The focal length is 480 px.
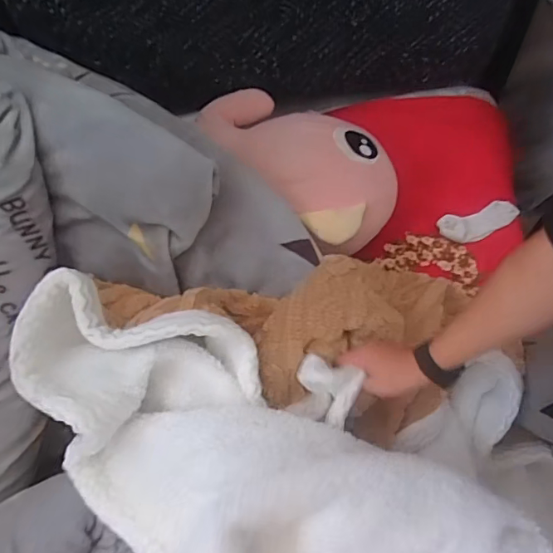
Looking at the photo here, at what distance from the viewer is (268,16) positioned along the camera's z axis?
80.3 centimetres

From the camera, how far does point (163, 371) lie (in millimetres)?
613

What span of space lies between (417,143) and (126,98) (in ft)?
1.858

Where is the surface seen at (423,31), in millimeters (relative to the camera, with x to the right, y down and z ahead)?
(271, -449, 845)

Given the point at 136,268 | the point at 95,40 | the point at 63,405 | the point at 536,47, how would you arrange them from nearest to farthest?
1. the point at 63,405
2. the point at 136,268
3. the point at 95,40
4. the point at 536,47

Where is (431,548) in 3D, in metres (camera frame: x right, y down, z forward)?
(0.179, 0.311, 0.532)

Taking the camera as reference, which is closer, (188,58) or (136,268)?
(136,268)

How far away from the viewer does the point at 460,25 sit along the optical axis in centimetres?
84.4

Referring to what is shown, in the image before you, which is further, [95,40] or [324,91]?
[324,91]

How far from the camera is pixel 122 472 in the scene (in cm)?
58.7

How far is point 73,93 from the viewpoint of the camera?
2.185ft

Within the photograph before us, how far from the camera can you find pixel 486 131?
1.001 meters

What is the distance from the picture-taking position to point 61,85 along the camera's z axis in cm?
67.1

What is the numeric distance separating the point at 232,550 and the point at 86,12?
30.89 inches

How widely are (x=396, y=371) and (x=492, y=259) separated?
420 millimetres

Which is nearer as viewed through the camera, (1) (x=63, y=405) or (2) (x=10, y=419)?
(1) (x=63, y=405)

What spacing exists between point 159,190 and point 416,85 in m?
0.637

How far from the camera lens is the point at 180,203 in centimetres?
64.4

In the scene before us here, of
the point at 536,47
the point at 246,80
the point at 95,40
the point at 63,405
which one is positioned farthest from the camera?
the point at 536,47

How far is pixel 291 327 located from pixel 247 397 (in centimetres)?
10.4

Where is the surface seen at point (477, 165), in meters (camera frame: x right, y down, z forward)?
(0.445, -0.245, 1.009)

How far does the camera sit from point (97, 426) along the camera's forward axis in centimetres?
54.1

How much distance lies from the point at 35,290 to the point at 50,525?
0.912 feet
